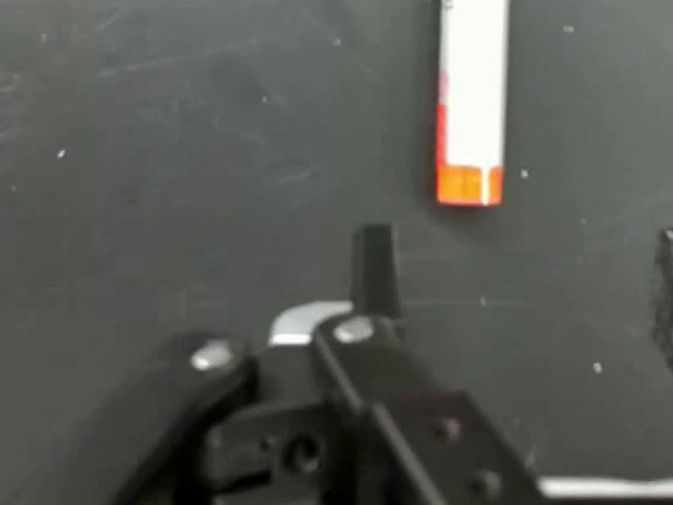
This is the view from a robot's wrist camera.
A string stretched from the spot at pixel (548, 220) to the spot at pixel (91, 248) would measure 12.0 centimeters.
A string stretched from the spot at pixel (215, 189) to the spot at pixel (65, 346) would measure 5.7 centimeters.
A string stretched from the spot at pixel (105, 167) to the spot at pixel (71, 382) would measure 5.7 centimeters.
In this image, the depth of the spot at pixel (65, 346) is roughly 24.7 centimeters.
In this image, the depth of the spot at pixel (71, 382) is roughly 24.9 centimeters.
Seen from the camera, the spot at pixel (105, 167) lies at a depth of 24.1 centimeters.
